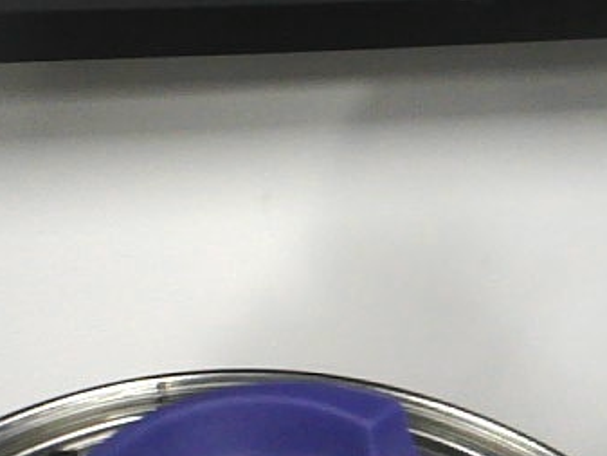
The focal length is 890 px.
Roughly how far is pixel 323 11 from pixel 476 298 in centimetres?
18.4

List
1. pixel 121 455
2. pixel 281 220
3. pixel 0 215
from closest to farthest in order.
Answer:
pixel 121 455 → pixel 0 215 → pixel 281 220

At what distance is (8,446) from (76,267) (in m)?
0.23

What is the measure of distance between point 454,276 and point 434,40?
0.460ft

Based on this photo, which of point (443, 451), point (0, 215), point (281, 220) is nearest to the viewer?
point (443, 451)

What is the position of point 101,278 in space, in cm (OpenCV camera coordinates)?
(-8.8, 2.2, 38.6)

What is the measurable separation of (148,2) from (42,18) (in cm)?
3.3

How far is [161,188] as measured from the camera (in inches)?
14.79

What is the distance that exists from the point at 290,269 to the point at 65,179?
4.14 inches

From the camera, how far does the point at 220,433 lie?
108mm

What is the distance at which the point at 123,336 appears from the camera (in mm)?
398

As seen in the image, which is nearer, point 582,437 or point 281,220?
point 281,220

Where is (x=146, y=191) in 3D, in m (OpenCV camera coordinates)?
(-0.066, -0.015, 0.375)

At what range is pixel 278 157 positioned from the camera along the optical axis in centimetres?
38.0

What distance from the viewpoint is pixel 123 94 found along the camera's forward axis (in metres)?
0.36

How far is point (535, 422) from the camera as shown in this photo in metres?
0.46

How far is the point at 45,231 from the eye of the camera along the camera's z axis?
0.37 metres

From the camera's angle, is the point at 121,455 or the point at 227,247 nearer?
the point at 121,455

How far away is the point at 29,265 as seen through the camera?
14.87 inches

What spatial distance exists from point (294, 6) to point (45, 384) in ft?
0.70

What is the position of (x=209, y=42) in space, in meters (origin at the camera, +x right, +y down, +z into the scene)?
(-0.030, -0.060, 0.292)

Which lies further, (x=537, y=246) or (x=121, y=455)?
(x=537, y=246)

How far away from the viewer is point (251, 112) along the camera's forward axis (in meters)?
0.37
